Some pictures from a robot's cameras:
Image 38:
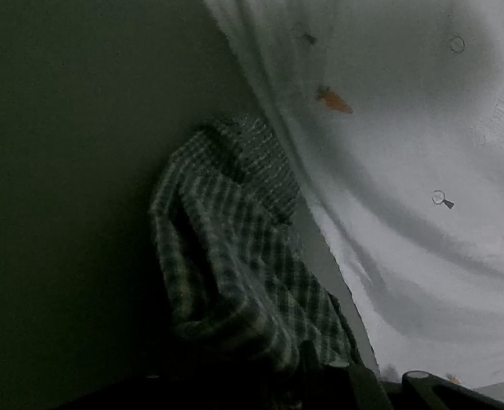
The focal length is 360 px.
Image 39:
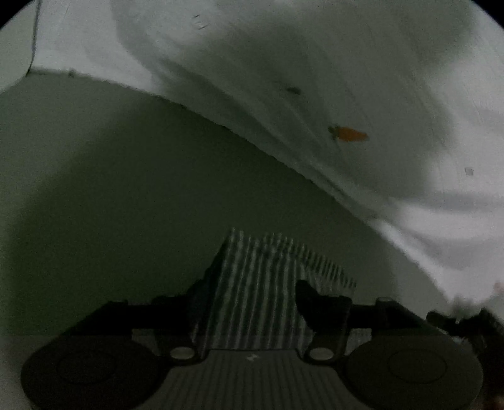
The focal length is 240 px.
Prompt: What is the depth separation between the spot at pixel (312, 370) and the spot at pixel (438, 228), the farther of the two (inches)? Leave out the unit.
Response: 14.9

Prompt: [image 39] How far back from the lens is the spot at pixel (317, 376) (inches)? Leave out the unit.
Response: 2.0

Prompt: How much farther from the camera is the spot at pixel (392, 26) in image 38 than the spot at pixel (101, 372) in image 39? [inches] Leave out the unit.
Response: 18.0

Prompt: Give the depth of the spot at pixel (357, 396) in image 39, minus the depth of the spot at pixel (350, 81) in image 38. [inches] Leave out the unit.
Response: -21.0

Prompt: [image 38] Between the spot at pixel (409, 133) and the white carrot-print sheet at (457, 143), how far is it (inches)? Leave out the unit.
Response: 3.5

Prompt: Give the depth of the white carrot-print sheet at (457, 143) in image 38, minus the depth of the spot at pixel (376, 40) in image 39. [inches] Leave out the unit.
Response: 13.9

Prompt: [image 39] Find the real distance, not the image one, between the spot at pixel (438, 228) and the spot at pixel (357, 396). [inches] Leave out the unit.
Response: 22.4

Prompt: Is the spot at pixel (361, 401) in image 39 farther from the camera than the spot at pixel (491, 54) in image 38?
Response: nope

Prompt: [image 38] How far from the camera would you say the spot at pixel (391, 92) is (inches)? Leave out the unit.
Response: 22.0

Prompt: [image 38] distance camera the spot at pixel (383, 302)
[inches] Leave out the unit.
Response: 31.4

